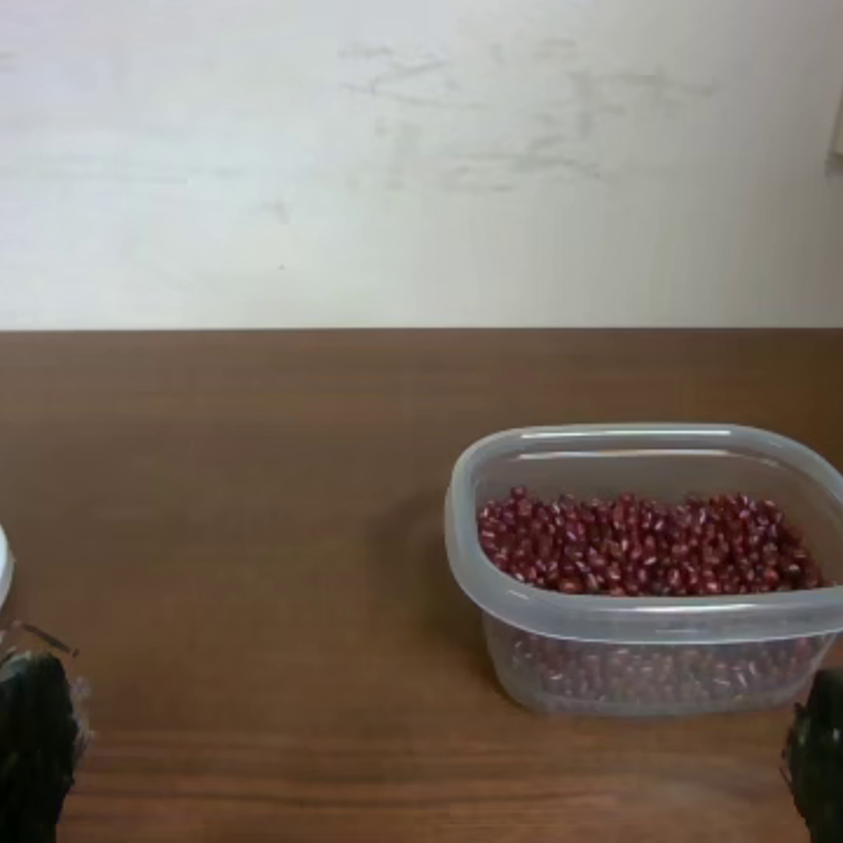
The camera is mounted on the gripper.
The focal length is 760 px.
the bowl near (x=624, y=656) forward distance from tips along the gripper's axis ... 138 millimetres
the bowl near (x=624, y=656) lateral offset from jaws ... right 63 millimetres
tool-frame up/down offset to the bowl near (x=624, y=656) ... down 116 millimetres
